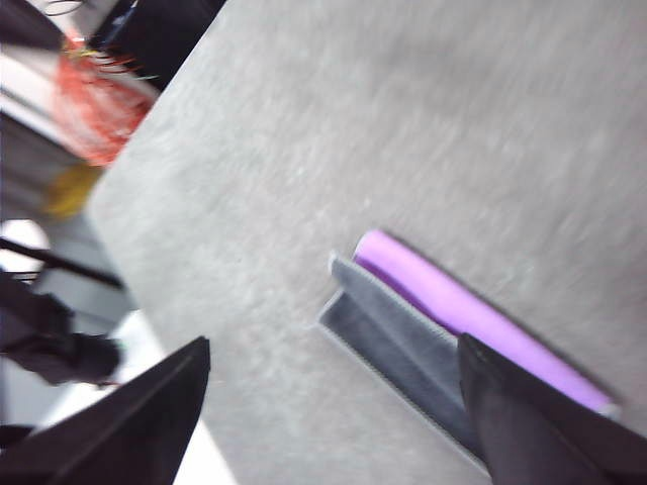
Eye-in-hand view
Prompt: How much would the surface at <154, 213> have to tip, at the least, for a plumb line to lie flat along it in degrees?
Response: Approximately 90 degrees

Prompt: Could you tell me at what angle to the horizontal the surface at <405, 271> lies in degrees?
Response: Approximately 13 degrees

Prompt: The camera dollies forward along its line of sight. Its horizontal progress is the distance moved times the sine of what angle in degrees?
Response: Approximately 43 degrees

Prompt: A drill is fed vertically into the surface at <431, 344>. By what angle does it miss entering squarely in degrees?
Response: Approximately 13 degrees

